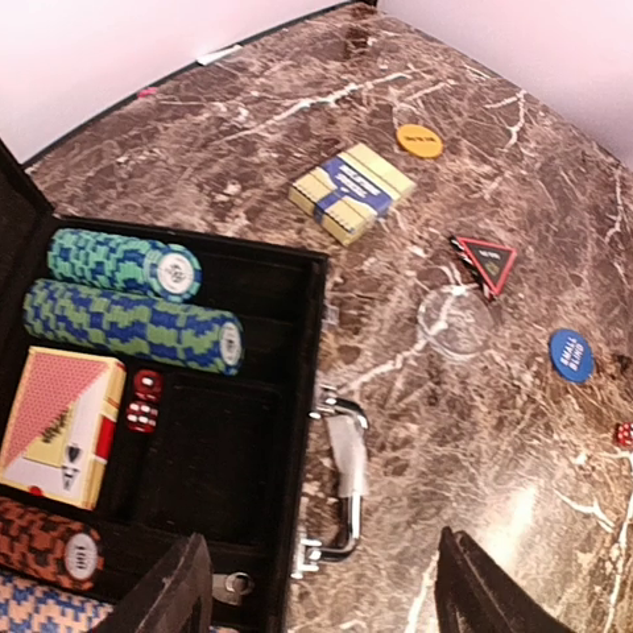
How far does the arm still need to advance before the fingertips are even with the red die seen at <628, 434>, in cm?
18.6 cm.
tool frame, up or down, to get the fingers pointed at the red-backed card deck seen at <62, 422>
It's down.
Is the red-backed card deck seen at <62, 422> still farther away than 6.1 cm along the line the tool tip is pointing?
yes
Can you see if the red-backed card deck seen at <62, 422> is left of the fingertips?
yes
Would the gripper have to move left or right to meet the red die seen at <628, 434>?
The answer is right.
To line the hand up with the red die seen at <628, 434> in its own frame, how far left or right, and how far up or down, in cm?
Move 26.6 cm to the right and 13.2 cm down.
